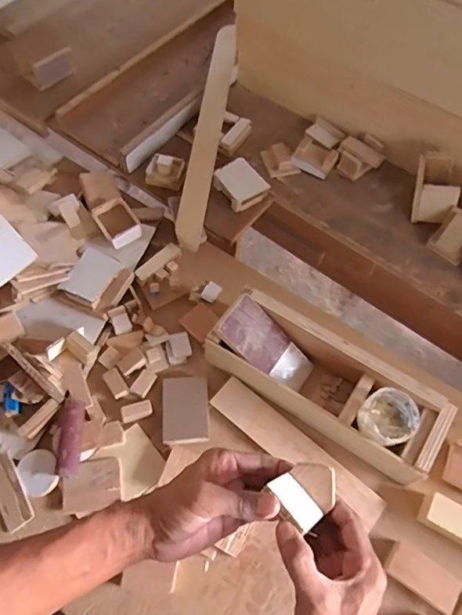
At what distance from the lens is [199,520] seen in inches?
15.65

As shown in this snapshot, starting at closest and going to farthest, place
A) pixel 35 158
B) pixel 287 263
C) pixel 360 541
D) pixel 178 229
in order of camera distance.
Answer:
1. pixel 360 541
2. pixel 178 229
3. pixel 35 158
4. pixel 287 263

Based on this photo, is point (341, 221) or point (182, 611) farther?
point (341, 221)

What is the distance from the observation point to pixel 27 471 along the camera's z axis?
2.057 feet

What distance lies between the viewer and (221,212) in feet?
2.645

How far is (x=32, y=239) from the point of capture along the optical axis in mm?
706

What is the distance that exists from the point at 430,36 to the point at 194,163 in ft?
1.293

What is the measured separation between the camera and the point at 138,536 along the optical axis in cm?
40.7

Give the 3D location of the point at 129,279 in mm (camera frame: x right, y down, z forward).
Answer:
(-155, -43, 742)

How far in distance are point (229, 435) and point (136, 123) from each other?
57.9 centimetres

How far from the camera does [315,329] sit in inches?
26.01

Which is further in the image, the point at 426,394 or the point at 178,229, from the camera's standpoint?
the point at 178,229

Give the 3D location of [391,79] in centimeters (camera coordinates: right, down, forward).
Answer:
(24.8, -35.4, 75.0)

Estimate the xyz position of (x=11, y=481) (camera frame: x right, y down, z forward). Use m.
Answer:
(-0.280, 0.222, 0.617)

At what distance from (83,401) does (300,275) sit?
114.5cm

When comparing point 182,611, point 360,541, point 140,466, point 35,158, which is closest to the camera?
point 360,541

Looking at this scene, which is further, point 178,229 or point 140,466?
point 178,229

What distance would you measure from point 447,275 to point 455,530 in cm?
37.7

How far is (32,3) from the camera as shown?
3.488 ft

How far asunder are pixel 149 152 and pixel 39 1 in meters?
0.522

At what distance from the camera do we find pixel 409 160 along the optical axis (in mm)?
831

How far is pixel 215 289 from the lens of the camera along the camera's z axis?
0.780m

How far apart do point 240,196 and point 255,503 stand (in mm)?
536
